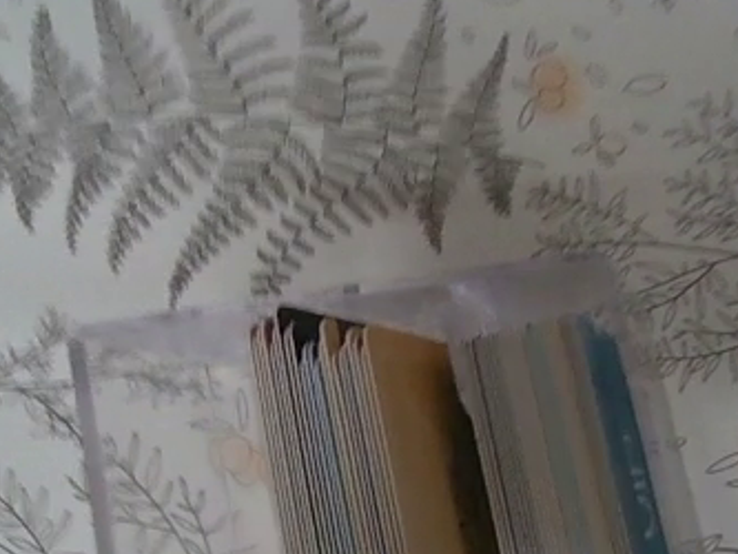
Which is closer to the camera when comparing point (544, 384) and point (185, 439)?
point (544, 384)

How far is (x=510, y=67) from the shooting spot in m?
0.231

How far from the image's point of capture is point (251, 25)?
0.782ft

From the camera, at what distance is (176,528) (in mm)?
202

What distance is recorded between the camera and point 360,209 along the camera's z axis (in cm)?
22.2

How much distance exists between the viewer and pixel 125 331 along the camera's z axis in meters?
0.216

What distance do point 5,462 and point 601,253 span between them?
0.155m

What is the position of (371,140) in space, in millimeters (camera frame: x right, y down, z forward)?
(1, -34, 227)

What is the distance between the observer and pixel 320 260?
21.9 cm

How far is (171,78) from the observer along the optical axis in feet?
0.771

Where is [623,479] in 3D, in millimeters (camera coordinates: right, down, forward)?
(44, 35, 147)

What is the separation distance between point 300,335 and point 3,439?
10.6cm

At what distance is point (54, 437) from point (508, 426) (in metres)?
0.118

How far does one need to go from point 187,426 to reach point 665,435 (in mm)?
115

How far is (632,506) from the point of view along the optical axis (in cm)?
14.6

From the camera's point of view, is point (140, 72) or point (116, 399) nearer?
point (116, 399)

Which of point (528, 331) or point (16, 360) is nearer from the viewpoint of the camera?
point (528, 331)

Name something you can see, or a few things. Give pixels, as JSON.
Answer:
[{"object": "clear box", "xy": [109, 513]}]
